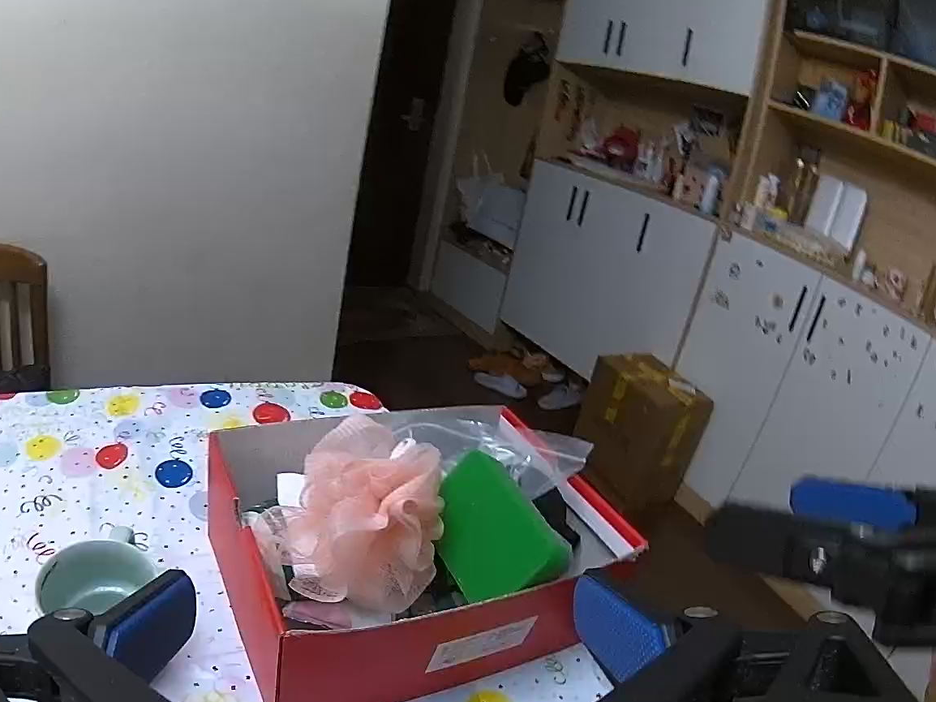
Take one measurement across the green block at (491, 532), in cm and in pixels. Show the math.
Physical size ≈ 7.2 cm
Opposite edges: (448, 569), (529, 501)
Size in pixels = √((529 − 448)² + (569 − 501)²) = 106 px
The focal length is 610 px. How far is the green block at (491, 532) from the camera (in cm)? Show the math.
Distance from the camera = focal length × physical size / size in pixels = 610 × 7.2 / 106 = 41.4 cm
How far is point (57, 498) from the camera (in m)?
0.506
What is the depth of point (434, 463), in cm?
39.6
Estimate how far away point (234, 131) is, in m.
1.173
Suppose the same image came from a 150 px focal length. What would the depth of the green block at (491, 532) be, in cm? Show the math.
Distance from the camera = focal length × physical size / size in pixels = 150 × 7.2 / 106 = 10.2 cm
